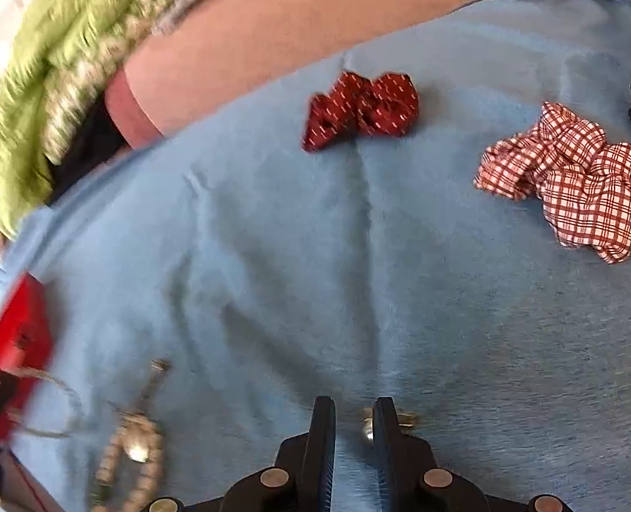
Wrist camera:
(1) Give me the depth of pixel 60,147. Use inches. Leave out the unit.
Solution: 23.1
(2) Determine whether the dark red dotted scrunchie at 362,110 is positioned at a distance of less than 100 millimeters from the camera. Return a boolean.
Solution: false
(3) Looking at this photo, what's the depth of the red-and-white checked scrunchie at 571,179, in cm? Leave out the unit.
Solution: 12.1
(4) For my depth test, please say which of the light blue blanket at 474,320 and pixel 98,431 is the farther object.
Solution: pixel 98,431
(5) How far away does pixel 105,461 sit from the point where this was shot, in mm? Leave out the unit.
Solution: 174
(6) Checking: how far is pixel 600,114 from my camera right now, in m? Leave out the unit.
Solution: 0.169
